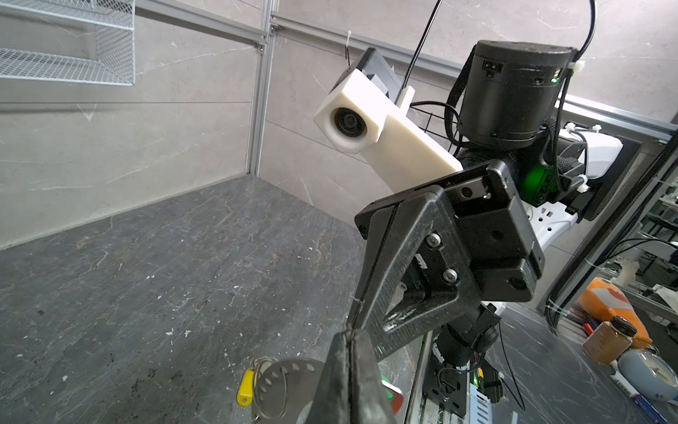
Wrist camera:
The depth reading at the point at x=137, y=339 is 16.3 inches.
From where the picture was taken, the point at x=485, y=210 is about 5.4 inches away.
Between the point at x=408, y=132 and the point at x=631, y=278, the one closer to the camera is the point at x=408, y=132.
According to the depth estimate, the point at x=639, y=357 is 21.5 inches from the camera.
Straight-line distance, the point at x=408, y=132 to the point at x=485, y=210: 2.3 inches.
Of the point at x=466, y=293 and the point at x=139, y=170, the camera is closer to the point at x=466, y=293.
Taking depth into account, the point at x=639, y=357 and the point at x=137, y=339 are 37.9 inches apart.
